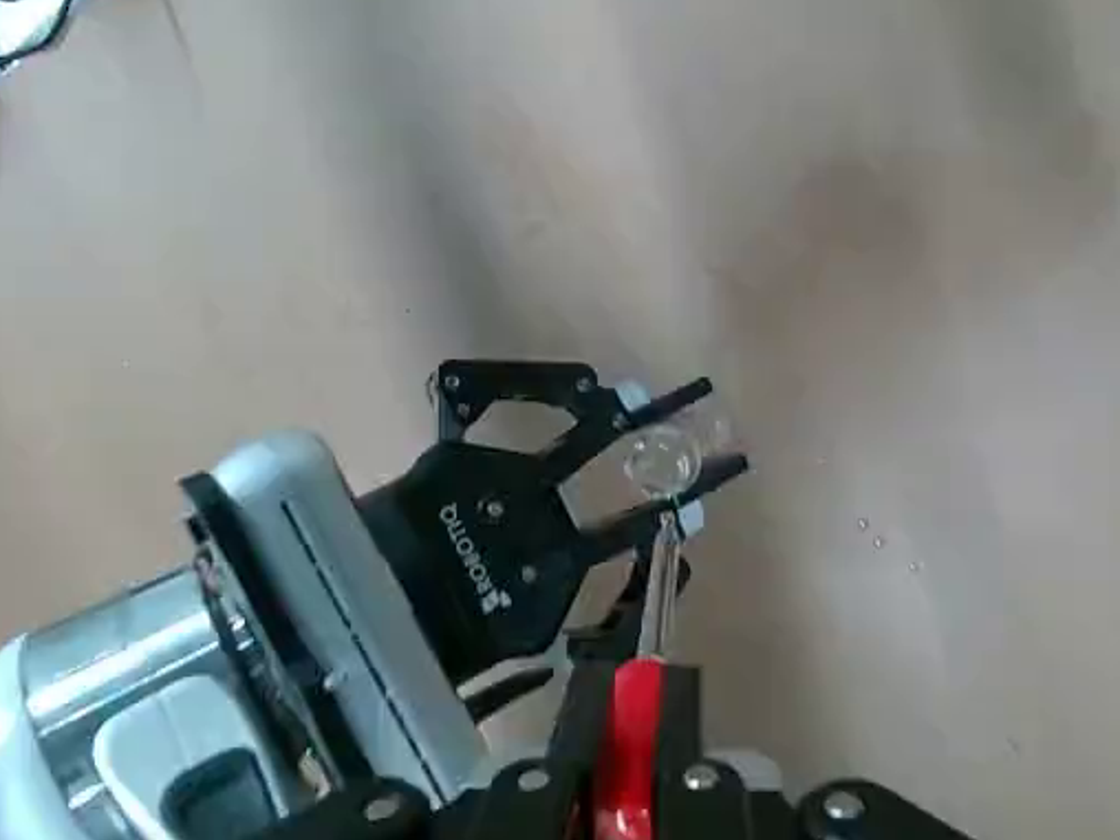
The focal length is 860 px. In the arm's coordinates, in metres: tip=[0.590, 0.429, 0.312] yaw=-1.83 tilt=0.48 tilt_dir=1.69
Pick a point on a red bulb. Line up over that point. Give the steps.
Red bulb: pixel (631, 750)
Where the gripper would land: (945, 355)
Offset right in the picture ≈ 0.010 m (measured parallel to the ground, though from here the point appears left of the landing spot)
Offset up in the picture ≈ 0.009 m (measured parallel to the ground, though from here the point appears below the landing spot)
Picture right, in the arm's axes = (cos(yaw), sin(yaw)) = (cos(-1.83), sin(-1.83)) = (-0.256, -0.967)
Picture up, in the arm's axes = (-sin(yaw), cos(yaw)) = (0.967, -0.256)
Move = offset right × picture right + offset up × picture up = 0.010 × (-0.256, -0.967) + 0.009 × (0.967, -0.256) = (0.006, -0.012) m
Goal = tip + move = (0.590, 0.429) + (0.006, -0.012) = (0.596, 0.417) m
Distance to move = √(0.006² + (-0.012)²) = 0.013 m
Already lined up (within 0.02 m)? 0.013 < 0.02, so yes
